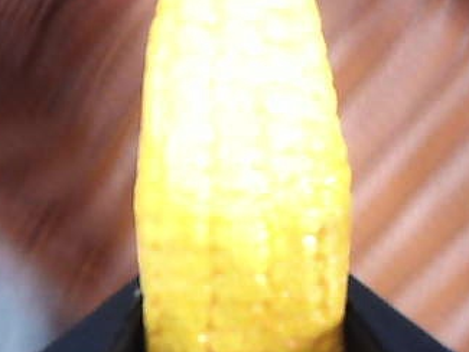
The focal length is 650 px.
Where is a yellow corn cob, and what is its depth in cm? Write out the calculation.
Pixel: (243, 181)
Edge pixels: (136, 213), (349, 213)
Span in the image = 349 − 136 = 213 px
Physical span ≈ 3.4 cm
Depth = focal length × physical span / span in the image = 650 × 3.4 / 213 = 10.4 cm
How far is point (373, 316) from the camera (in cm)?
10.0
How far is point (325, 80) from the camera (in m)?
0.110
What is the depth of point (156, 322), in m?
0.102
